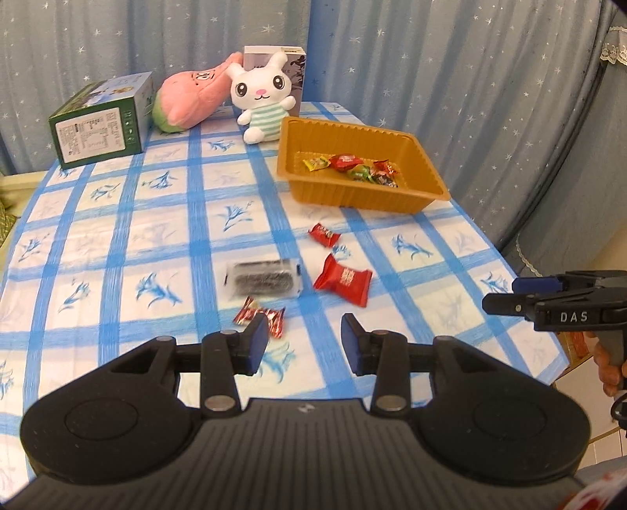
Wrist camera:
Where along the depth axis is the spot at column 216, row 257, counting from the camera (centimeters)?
about 36.6 cm
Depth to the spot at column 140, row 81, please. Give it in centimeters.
about 51.8 cm
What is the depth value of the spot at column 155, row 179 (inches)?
about 18.1 in
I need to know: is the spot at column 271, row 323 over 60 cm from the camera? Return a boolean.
false
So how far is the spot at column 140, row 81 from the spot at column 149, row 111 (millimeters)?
about 82 mm
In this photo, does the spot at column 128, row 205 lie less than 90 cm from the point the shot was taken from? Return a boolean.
true
